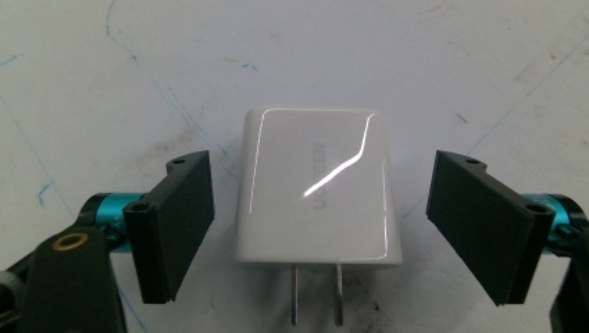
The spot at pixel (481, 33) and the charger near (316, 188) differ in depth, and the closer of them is the charger near (316, 188).
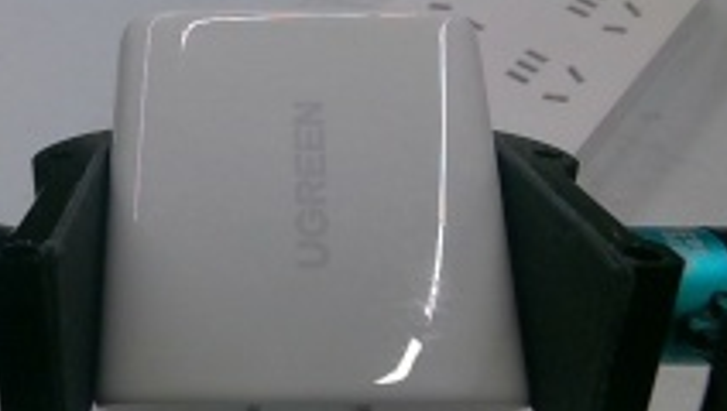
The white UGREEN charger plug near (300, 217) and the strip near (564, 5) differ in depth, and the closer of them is the white UGREEN charger plug.
